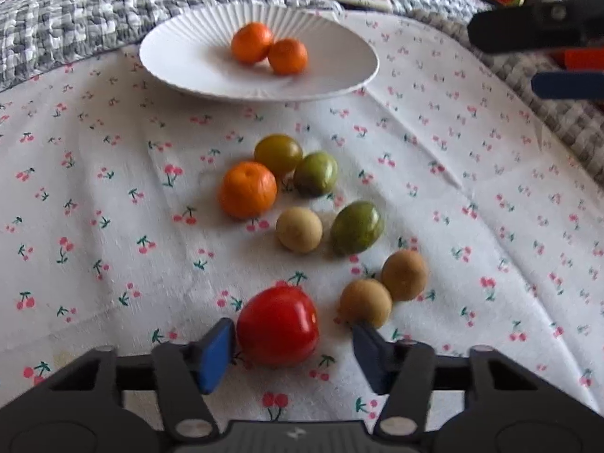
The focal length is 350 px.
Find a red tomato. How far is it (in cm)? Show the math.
Pixel: (277, 323)
Endpoints: (237, 331), (317, 322)
Apparent size = √((317 − 237)² + (331 − 322)²) = 81 px
True size ≈ 3.4 cm
Depth = focal length × true size ÷ apparent size = 350 × 3.4 ÷ 81 = 14.7 cm
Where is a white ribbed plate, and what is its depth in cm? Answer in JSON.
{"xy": [187, 51], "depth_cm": 28.3}
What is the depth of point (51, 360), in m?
0.14
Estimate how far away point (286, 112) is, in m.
0.28
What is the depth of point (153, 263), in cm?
18.4
